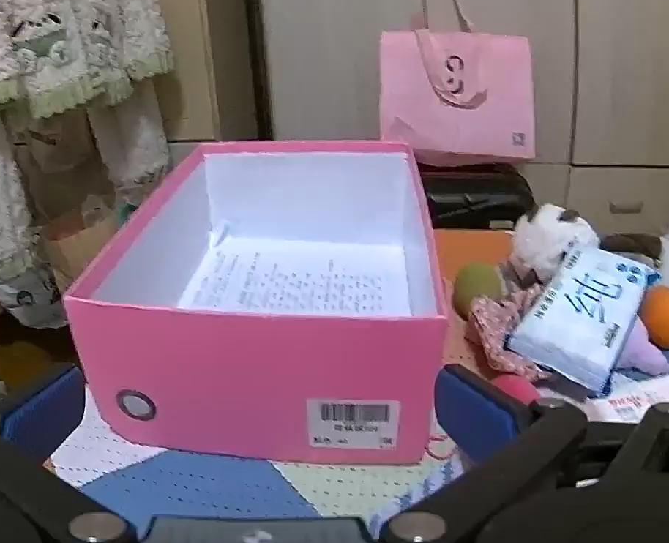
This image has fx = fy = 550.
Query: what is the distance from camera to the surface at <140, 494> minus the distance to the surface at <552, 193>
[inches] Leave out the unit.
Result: -37.6
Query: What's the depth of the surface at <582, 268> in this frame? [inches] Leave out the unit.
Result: 15.6
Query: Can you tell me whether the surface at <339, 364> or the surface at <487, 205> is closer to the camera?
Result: surface at <339, 364>
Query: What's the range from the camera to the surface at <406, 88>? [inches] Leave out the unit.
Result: 41.1
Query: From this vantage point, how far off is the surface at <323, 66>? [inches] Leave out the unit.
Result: 44.3
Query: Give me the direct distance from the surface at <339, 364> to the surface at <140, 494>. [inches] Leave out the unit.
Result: 5.6
